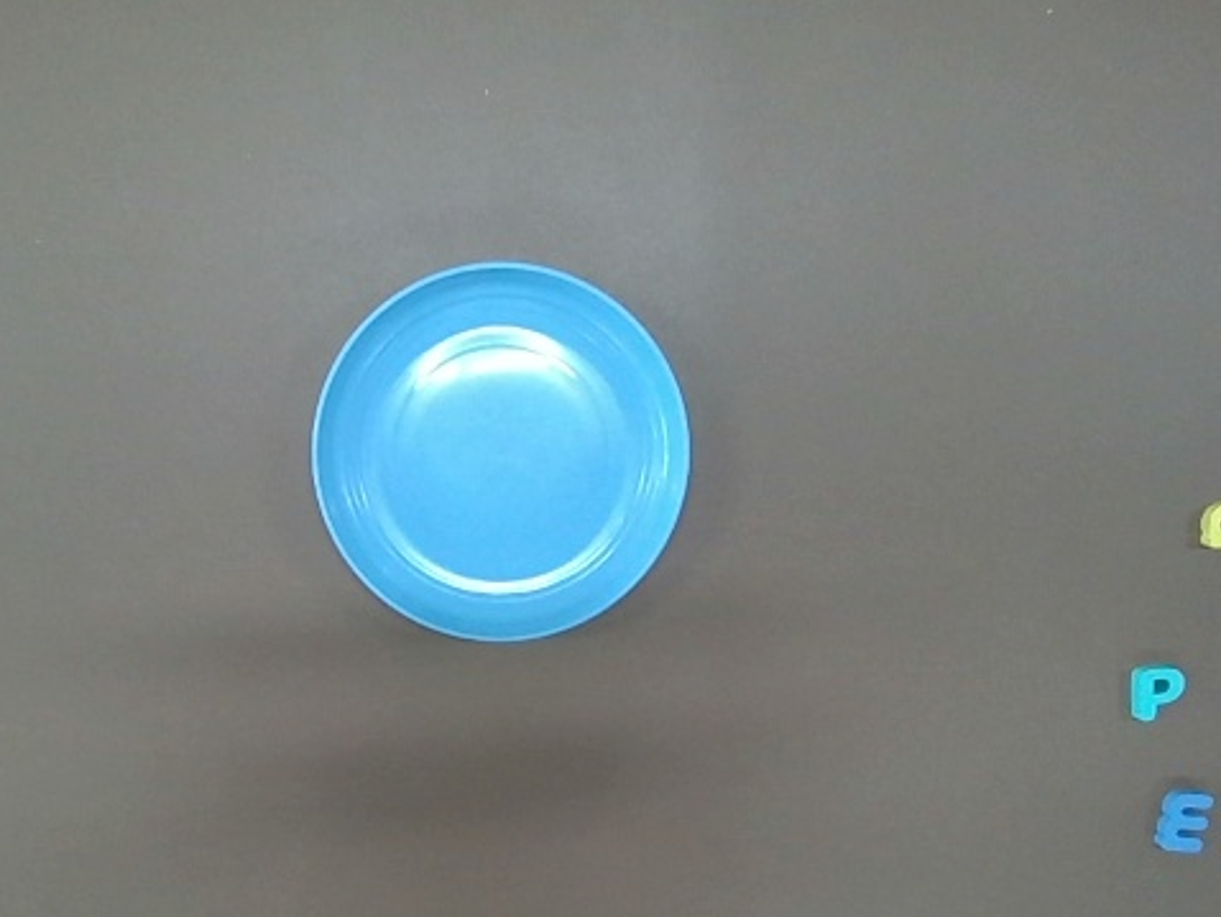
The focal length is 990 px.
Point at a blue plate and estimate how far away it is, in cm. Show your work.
Position in the image: (501, 455)
Edges: (501, 264), (501, 639)
Apparent size = 639 - 264 = 375 px
Physical size: about 19.5 cm
Distance = focal length * physical size / apparent size = 990 * 19.5 / 375 = 51.5 cm
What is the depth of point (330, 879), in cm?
59.1
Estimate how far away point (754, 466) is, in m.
0.541
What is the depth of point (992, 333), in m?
0.525
